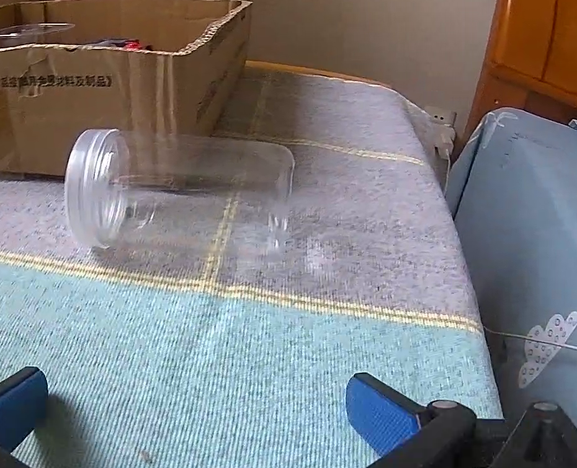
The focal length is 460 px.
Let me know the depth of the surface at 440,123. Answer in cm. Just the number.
114.6
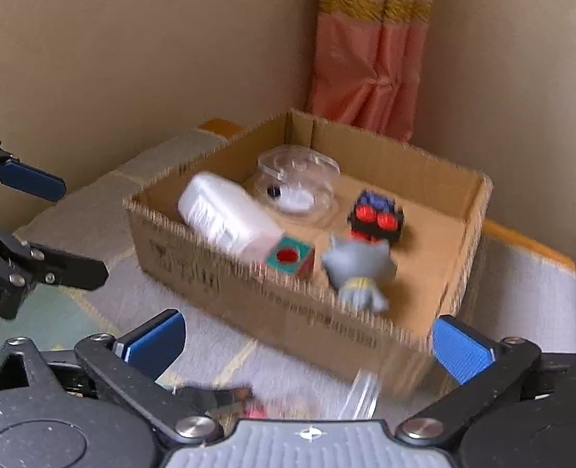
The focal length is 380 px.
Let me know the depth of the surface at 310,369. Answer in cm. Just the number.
27.9
